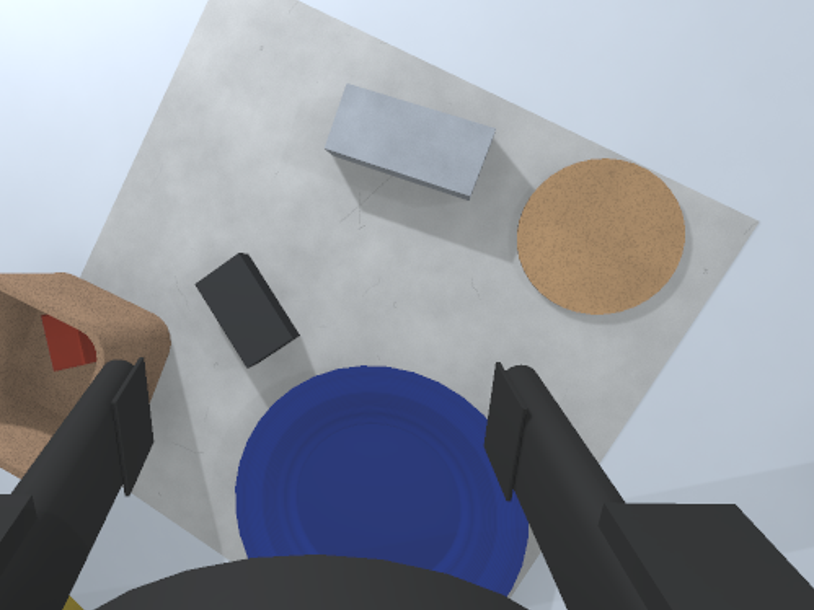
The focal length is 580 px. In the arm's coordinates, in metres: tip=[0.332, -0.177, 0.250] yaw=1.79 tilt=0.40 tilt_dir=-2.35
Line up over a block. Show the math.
Block: pixel (410, 141)
Going straight down, the gripper lands at: (412, 312)
Offset right in the image: about -0.002 m
Offset up in the image: about 0.113 m
Image right, in the arm's axes = (cos(yaw), sin(yaw)) = (cos(1.79), sin(1.79)) = (-0.217, 0.976)
Image up, in the arm's axes = (-sin(yaw), cos(yaw)) = (-0.976, -0.217)
Move = offset right * image right + offset up * image up = -0.002 * (-0.217, 0.976) + 0.113 * (-0.976, -0.217) = (-0.110, -0.026) m
Target = tip + move = (0.332, -0.177) + (-0.110, -0.026) = (0.222, -0.203) m
Length of the move = sqrt((-0.110)^2 + (-0.026)^2) = 0.113 m
Lined up before the move (within 0.02 m)? 0.113 >= 0.02, so no
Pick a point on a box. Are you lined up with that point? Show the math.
Box: pixel (247, 309)
Going straight down, the gripper lands at: (412, 312)
Offset right in the image: about -0.115 m
Offset up in the image: about 0.000 m
Image right, in the arm's axes = (cos(yaw), sin(yaw)) = (cos(1.79), sin(1.79)) = (-0.217, 0.976)
Image up, in the arm's axes = (-sin(yaw), cos(yaw)) = (-0.976, -0.217)
Move = offset right * image right + offset up * image up = -0.115 * (-0.217, 0.976) + 0.000 * (-0.976, -0.217) = (0.025, -0.112) m
Target = tip + move = (0.332, -0.177) + (0.025, -0.112) = (0.357, -0.289) m
Length of the move = sqrt(0.025^2 + (-0.112)^2) = 0.115 m
Lined up (within 0.02 m)? 0.115 >= 0.02, so no
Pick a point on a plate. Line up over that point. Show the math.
Plate: pixel (379, 478)
Going straight down, the gripper lands at: (412, 312)
Offset right in the image: about -0.021 m
Offset up in the image: about -0.120 m
Image right, in the arm's axes = (cos(yaw), sin(yaw)) = (cos(1.79), sin(1.79)) = (-0.217, 0.976)
Image up, in the arm's axes = (-sin(yaw), cos(yaw)) = (-0.976, -0.217)
Move = offset right * image right + offset up * image up = -0.021 * (-0.217, 0.976) + (-0.120) * (-0.976, -0.217) = (0.122, 0.006) m
Target = tip + move = (0.332, -0.177) + (0.122, 0.006) = (0.454, -0.171) m
Length of the move = sqrt(0.122^2 + 0.006^2) = 0.122 m
Lined up before the move (within 0.02 m)? 0.122 >= 0.02, so no
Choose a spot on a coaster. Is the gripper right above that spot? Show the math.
Coaster: pixel (601, 237)
Going straight down, the gripper lands at: (412, 312)
Offset right in the image: about 0.119 m
Offset up in the image: about 0.052 m
Image right, in the arm's axes = (cos(yaw), sin(yaw)) = (cos(1.79), sin(1.79)) = (-0.217, 0.976)
Image up, in the arm's axes = (-sin(yaw), cos(yaw)) = (-0.976, -0.217)
Move = offset right * image right + offset up * image up = 0.119 * (-0.217, 0.976) + 0.052 * (-0.976, -0.217) = (-0.077, 0.105) m
Target = tip + move = (0.332, -0.177) + (-0.077, 0.105) = (0.255, -0.072) m
Length of the move = sqrt((-0.077)^2 + 0.105^2) = 0.130 m
Lined up (within 0.02 m)? 0.130 >= 0.02, so no
